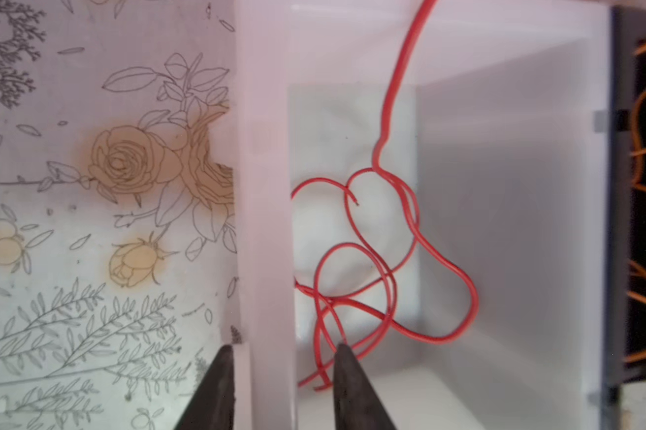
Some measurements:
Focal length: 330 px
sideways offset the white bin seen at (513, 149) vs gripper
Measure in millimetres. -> right: 90 millimetres
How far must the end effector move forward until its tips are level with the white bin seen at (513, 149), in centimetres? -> about 5.6 centimetres
